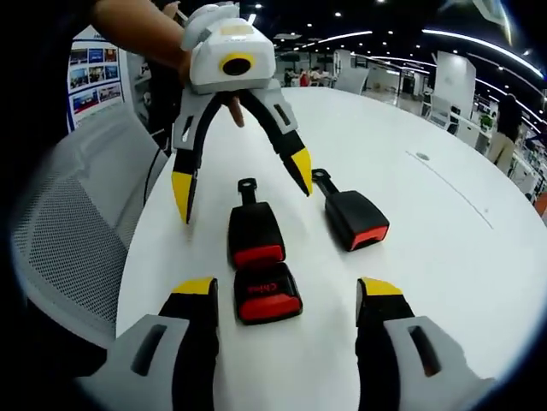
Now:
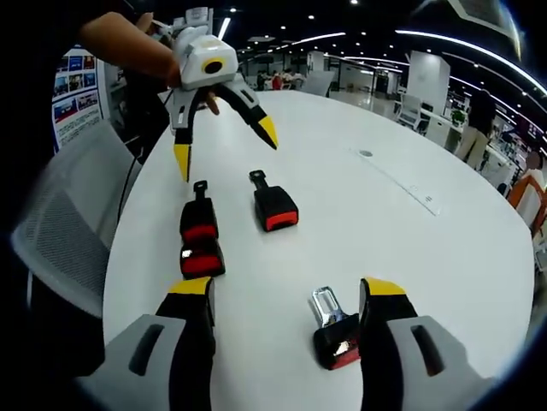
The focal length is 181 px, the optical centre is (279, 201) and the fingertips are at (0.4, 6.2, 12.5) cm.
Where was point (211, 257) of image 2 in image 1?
[285, 294]
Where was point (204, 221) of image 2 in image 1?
[265, 237]
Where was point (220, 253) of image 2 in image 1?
[294, 285]
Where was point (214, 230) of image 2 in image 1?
[282, 251]
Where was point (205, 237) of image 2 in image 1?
[271, 262]
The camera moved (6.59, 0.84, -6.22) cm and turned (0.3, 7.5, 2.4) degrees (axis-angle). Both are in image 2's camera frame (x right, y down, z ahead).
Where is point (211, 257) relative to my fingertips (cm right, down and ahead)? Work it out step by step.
Match in image 1: (285, 294)
Lens distortion: too large to triangulate
Estimated depth: about 18.0 cm
Right of the camera: about -7.3 cm
Down from the camera: about 6.0 cm
From the fingertips = (right, down, depth) - fingertips = (-7.3, 6.0, 18.0) - (0.4, 6.2, 12.5) = (-7.7, -0.2, 5.5) cm
Between the fingers? no
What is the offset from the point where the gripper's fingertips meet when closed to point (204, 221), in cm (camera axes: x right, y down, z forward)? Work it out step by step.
Match in image 1: (265, 237)
Lens distortion: too large to triangulate
Estimated depth: about 21.5 cm
Right of the camera: about -9.5 cm
Down from the camera: about 2.5 cm
From the fingertips = (right, down, depth) - fingertips = (-9.5, 2.5, 21.5) - (0.4, 6.2, 12.5) = (-9.9, -3.7, 9.0) cm
Between the fingers? no
